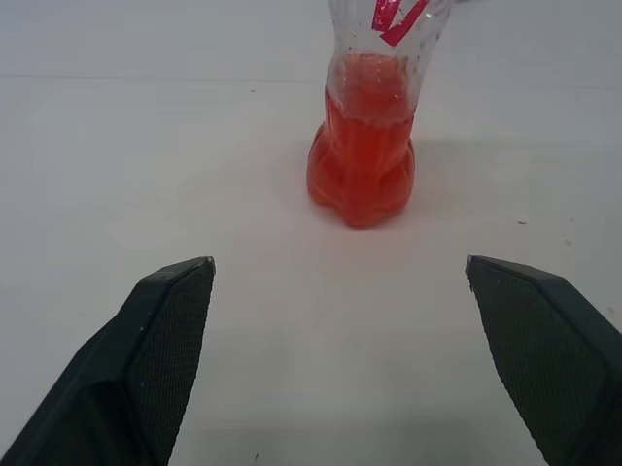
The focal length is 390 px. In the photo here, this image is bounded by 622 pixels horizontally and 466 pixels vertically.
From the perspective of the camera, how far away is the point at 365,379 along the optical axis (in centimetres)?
13.6

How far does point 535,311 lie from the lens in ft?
0.24

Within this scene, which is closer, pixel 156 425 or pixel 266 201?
pixel 156 425

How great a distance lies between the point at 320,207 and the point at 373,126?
0.07m

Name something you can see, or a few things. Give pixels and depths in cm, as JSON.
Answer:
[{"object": "red drink", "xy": [362, 165], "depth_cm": 18.0}]

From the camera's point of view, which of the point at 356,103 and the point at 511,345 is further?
the point at 356,103

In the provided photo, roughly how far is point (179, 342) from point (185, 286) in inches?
0.46

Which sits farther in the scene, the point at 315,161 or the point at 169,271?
the point at 315,161

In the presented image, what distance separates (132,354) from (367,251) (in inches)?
5.76

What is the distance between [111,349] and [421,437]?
89 millimetres

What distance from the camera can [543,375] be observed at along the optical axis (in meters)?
0.07

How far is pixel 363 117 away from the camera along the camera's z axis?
0.537 feet

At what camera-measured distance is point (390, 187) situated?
19.1 cm

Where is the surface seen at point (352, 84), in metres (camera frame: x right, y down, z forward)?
(0.017, -0.063, 0.161)

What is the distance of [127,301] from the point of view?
0.235 ft

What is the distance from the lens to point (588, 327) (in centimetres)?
6.5

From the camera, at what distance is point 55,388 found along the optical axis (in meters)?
0.06

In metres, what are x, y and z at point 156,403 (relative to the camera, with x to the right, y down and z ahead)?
(-0.027, 0.030, 0.066)
